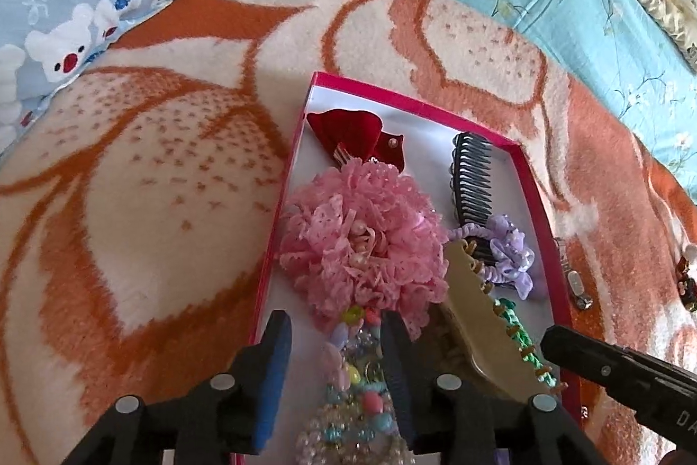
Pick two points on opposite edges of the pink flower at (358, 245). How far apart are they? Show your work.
Real size ≈ 8.1 cm
Endpoints: (281, 237), (443, 255)
Size in the image = √((443 - 281)² + (255 - 237)²) = 163 px
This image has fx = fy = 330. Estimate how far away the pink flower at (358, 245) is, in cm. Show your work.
Depth = focal length × real size / size in the image = 330 × 8.1 / 163 = 16.4 cm
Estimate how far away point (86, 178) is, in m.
0.168
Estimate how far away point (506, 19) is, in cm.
37.6
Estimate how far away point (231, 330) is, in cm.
15.4
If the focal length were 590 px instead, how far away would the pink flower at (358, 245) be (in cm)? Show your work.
Depth = focal length × real size / size in the image = 590 × 8.1 / 163 = 29.3 cm
